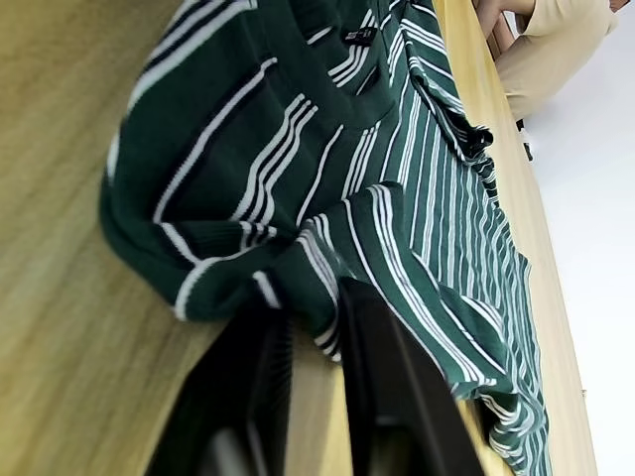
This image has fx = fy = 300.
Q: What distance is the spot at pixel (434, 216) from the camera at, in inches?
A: 8.7 inches
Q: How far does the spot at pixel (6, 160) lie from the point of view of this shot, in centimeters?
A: 6.2 centimeters
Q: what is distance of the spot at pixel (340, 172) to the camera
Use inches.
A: 5.6 inches
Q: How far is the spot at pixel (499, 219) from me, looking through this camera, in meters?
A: 0.371 meters
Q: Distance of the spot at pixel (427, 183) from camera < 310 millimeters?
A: Yes
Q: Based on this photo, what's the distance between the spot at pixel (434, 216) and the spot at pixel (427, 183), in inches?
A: 1.0 inches
